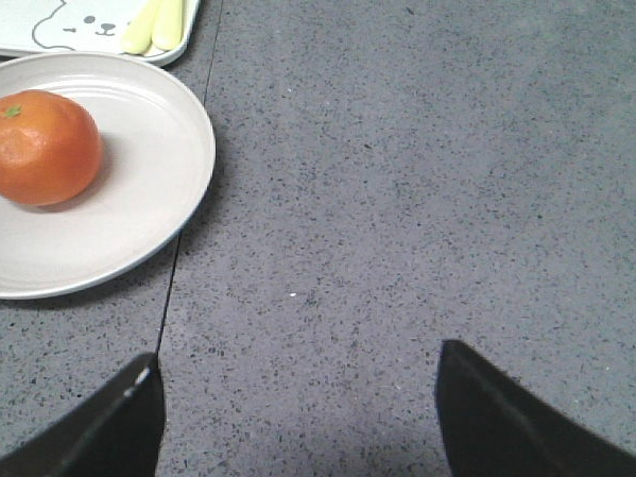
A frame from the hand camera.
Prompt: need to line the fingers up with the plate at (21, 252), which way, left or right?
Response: left

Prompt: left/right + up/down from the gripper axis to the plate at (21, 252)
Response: left by 0.168 meters; down by 0.045 meters

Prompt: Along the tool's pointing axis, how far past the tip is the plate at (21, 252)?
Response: roughly 0.193 meters

